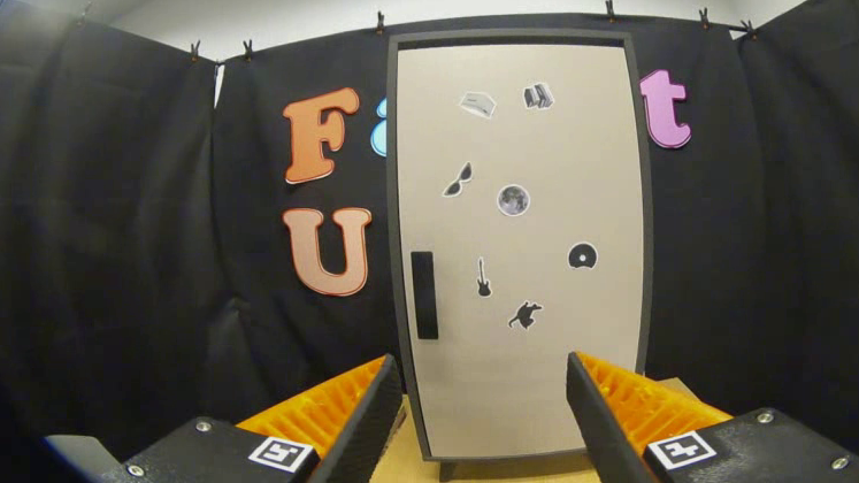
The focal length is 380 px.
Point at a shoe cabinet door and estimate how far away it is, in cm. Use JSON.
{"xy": [520, 246], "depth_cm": 50.0}
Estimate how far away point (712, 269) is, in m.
0.96
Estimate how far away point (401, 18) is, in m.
1.15
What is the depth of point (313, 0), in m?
1.18
